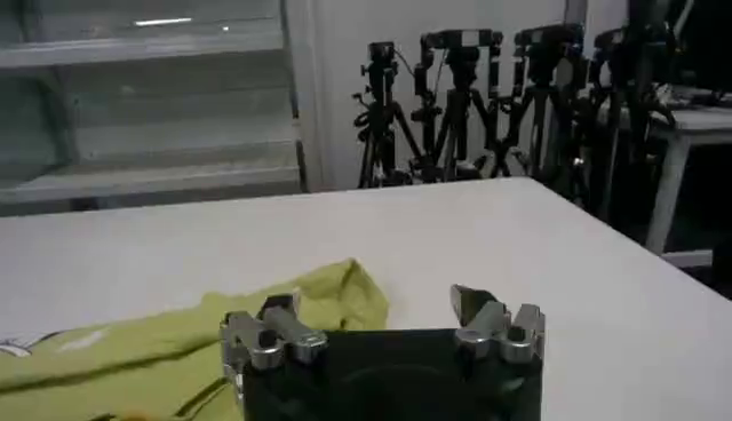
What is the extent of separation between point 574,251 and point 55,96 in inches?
66.77

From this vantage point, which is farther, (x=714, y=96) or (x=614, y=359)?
(x=714, y=96)

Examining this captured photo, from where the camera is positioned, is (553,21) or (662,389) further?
(553,21)

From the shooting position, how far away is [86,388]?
289 millimetres

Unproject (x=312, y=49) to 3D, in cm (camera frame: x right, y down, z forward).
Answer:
(-22.7, -65.9, 148.4)

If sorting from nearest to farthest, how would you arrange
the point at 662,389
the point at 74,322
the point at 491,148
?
the point at 662,389 < the point at 74,322 < the point at 491,148

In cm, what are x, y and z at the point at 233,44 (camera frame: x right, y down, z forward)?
(-36.5, -46.2, 100.4)

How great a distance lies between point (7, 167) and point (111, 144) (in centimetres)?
31.3

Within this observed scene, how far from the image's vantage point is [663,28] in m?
1.058

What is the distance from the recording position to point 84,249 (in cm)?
53.0

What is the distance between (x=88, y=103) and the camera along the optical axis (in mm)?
1359

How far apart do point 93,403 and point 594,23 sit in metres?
1.940

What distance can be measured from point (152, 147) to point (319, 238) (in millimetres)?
1221

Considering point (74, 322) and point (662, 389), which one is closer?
point (662, 389)

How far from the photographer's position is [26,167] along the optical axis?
1235 mm

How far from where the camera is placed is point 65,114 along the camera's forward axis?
1.366 m

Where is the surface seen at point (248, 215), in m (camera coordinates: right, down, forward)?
(-0.197, -0.004, 0.613)

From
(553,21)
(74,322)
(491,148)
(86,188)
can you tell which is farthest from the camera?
(553,21)

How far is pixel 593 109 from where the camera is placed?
121.2cm

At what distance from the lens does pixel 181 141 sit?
4.678 ft

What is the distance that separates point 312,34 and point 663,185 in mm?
1342

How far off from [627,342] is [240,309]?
0.341 meters

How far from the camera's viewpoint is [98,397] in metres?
0.281
